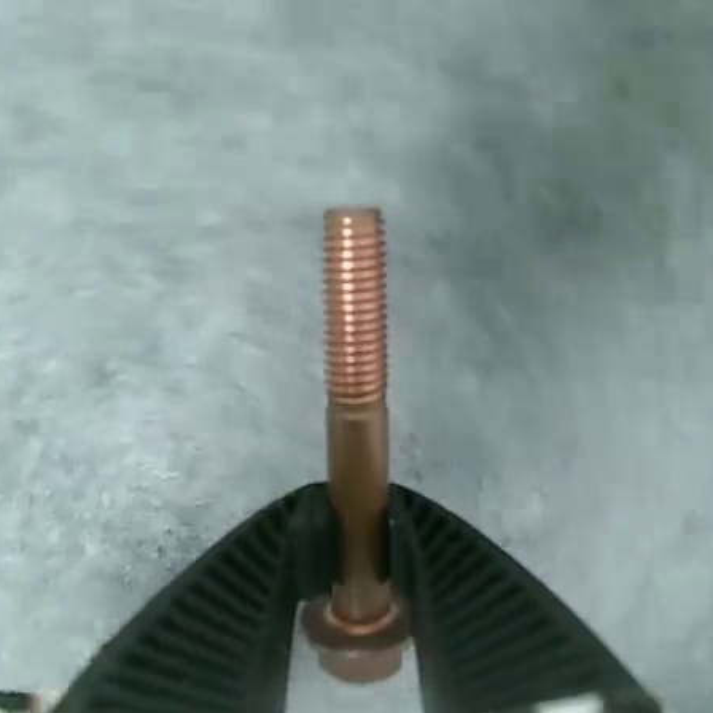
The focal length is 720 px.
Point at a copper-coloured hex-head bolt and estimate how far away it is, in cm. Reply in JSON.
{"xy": [362, 613], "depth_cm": 11.5}
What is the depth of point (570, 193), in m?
0.199
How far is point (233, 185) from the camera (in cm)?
18.8
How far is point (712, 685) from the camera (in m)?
0.257
